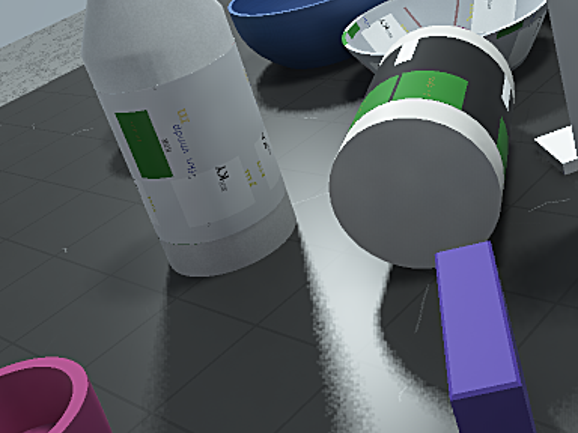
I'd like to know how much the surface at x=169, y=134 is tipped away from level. 90 deg
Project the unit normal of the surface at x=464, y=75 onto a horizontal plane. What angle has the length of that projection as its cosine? 51 deg
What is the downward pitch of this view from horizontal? 26 deg
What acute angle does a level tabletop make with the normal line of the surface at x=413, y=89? 83 deg
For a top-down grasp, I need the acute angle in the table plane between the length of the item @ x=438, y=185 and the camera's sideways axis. 74 deg
